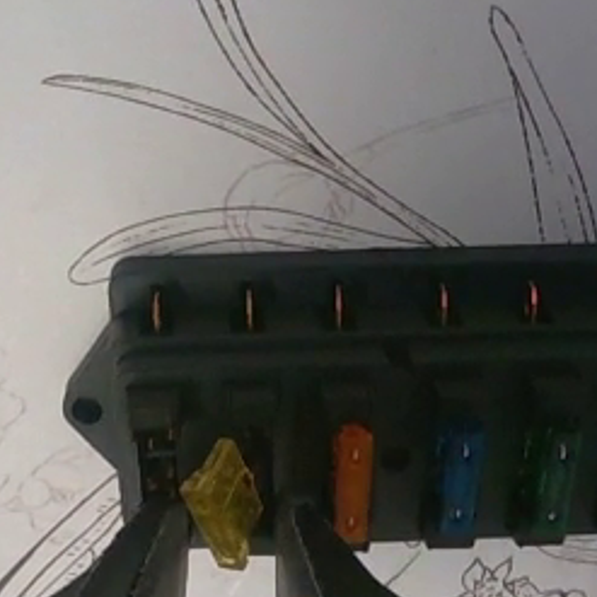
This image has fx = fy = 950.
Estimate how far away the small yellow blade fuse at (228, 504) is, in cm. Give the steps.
Actual size: about 1.1 cm
Opposite edges: (197, 521), (255, 491)
Size in the image = sqrt((255 - 197)^2 + (521 - 491)^2) = 65 px
Distance = focal length * actual size / size in the image = 950 * 1.1 / 65 = 16.1 cm
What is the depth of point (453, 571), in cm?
20.1
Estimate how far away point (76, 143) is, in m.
0.159
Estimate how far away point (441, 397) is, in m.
0.147
